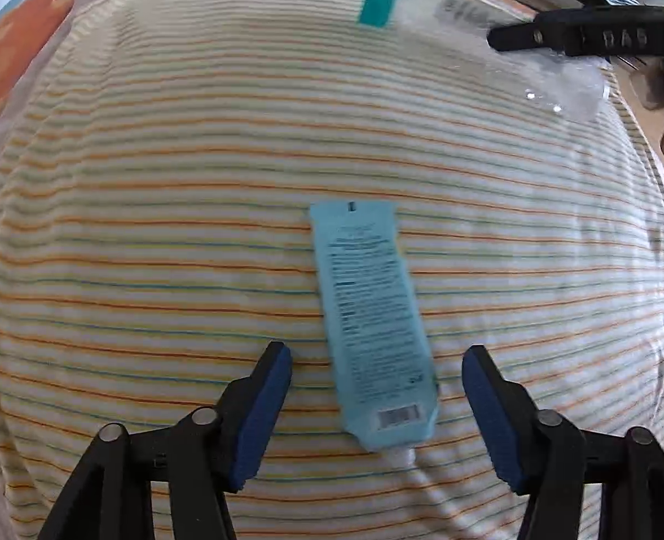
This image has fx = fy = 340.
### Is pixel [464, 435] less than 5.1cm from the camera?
No

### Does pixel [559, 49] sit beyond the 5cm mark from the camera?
Yes

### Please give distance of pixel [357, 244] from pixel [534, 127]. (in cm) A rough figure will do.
Roughly 16cm

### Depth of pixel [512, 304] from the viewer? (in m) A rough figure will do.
Roughly 0.14m

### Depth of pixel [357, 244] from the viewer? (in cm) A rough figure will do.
Roughly 14cm

